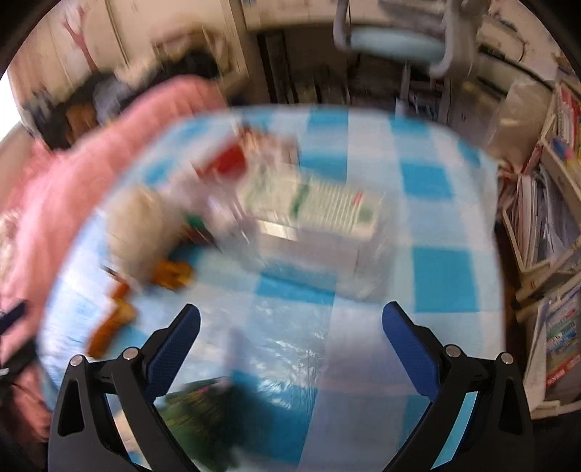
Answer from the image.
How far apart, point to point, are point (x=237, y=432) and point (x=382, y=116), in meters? about 0.368 m
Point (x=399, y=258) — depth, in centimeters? about 14.9 cm
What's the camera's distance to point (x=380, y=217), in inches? about 4.2 in
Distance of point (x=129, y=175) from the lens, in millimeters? about 271 mm
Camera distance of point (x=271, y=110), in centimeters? about 30.1 cm
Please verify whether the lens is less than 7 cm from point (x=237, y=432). no
